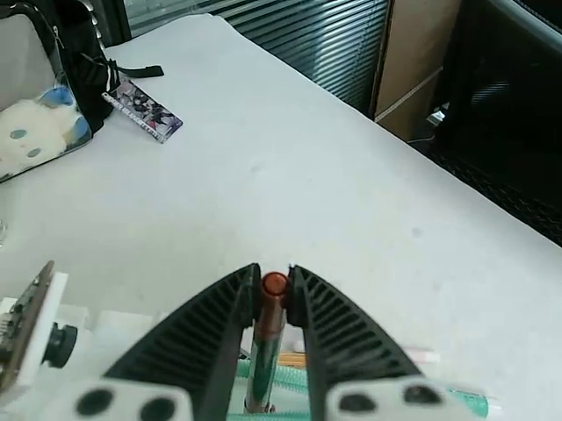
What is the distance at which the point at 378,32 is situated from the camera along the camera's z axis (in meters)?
1.305

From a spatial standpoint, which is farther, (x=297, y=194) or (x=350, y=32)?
(x=350, y=32)

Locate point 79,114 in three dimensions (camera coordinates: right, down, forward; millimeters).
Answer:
(-258, -118, 485)

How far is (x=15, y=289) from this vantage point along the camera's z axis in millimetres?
394

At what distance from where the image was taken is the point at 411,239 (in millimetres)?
493

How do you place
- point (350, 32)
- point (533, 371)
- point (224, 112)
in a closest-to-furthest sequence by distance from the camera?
point (533, 371) → point (224, 112) → point (350, 32)

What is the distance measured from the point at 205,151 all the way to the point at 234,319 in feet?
1.506

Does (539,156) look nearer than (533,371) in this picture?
No

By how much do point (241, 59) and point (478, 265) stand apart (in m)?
0.495

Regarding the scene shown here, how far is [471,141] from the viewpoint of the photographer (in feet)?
2.407

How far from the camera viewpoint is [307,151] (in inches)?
22.19

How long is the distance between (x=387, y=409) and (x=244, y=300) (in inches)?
2.15

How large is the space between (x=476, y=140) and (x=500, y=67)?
0.536 feet

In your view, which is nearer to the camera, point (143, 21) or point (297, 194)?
point (297, 194)

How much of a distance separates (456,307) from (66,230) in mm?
442

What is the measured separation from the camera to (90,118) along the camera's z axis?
51.3cm

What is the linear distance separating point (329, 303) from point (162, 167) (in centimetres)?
44.8

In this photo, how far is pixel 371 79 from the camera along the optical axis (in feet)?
4.753

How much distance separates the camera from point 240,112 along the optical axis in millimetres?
596

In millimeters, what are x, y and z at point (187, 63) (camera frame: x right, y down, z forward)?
(-171, -244, 656)

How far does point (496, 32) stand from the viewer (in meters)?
0.544

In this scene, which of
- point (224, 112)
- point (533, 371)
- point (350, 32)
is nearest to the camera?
point (533, 371)

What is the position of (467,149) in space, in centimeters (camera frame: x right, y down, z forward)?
(33.4, -11.6, 75.2)
